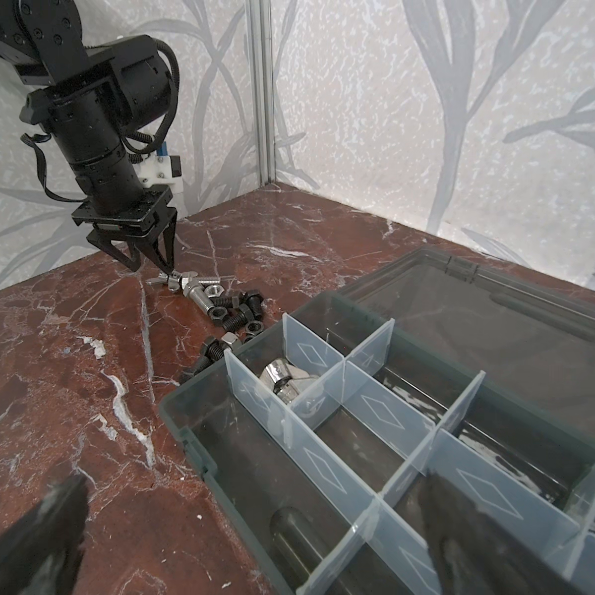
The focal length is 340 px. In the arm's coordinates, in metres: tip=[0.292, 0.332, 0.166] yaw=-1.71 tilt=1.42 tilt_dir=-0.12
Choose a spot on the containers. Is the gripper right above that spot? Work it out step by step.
Containers: at (368, 406)
Going straight down, the gripper lands: below the picture
Error right in the picture ≈ 0.084 m
Error up in the picture ≈ 0.120 m
Picture right, in the arm's axes = (cos(yaw), sin(yaw)) = (cos(-1.71), sin(-1.71)) = (-0.139, -0.990)
Picture up, in the arm's axes = (-sin(yaw), cos(yaw)) = (0.990, -0.139)
Move = error right × picture right + error up × picture up = 0.084 × (-0.139, -0.990) + 0.120 × (0.990, -0.139) = (0.107, -0.100) m
Goal = tip + move = (0.292, 0.332) + (0.107, -0.100) = (0.399, 0.232) m
Distance to move = √(0.107² + (-0.100)²) = 0.146 m
Lined up (within 0.02 m)? 0.146 ≥ 0.02, so no
